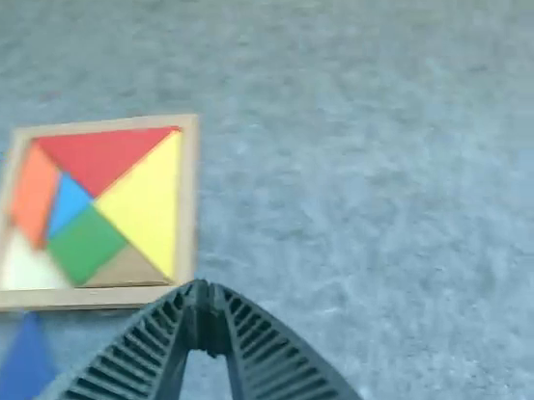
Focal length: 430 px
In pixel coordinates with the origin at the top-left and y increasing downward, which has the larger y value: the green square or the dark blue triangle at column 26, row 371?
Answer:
the dark blue triangle
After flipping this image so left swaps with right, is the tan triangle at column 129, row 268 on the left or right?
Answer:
right
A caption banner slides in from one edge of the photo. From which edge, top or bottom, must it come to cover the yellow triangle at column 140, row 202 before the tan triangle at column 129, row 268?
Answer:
top
